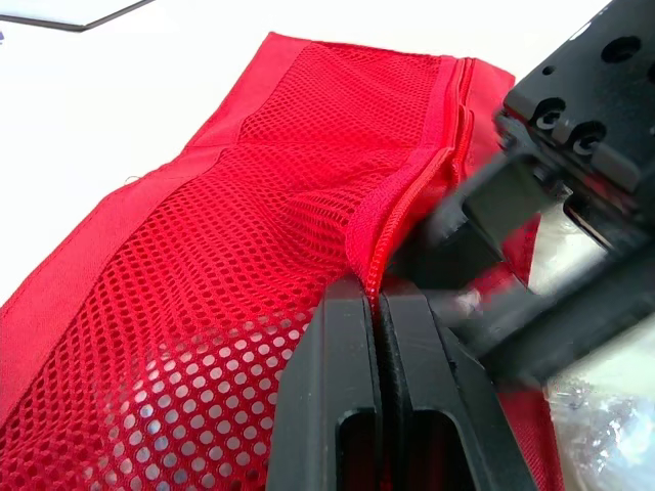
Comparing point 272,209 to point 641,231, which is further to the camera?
point 272,209

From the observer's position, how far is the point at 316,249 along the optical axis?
12.1cm

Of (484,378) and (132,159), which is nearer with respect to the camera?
(484,378)

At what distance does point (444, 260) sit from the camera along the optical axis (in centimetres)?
10.9

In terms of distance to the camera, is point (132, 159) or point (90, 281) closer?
point (90, 281)

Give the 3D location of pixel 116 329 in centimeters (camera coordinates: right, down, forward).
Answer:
(-5.8, 2.3, 11.0)

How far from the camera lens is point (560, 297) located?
9.0 cm

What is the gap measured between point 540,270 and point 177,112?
0.215 m

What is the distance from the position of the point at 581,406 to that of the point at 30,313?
175 mm

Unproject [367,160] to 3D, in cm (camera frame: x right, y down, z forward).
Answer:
(1.7, -3.6, 17.0)

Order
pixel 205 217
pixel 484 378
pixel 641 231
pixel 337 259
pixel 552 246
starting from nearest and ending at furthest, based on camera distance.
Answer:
pixel 484 378 < pixel 641 231 < pixel 337 259 < pixel 205 217 < pixel 552 246

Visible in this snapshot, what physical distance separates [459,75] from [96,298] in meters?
0.201

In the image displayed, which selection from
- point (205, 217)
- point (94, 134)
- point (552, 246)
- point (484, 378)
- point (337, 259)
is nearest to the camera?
point (484, 378)

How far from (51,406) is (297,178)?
0.109 meters

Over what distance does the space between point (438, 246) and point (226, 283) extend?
0.059 meters

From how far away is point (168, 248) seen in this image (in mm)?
131

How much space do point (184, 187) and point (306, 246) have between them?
59 millimetres

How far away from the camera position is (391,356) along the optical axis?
0.215 feet

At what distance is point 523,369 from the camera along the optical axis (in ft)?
0.298

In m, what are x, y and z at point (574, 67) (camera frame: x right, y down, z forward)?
(0.059, -0.043, 0.096)

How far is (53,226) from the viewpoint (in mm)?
165

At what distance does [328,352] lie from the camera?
0.209 ft

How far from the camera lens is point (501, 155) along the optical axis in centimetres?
12.1
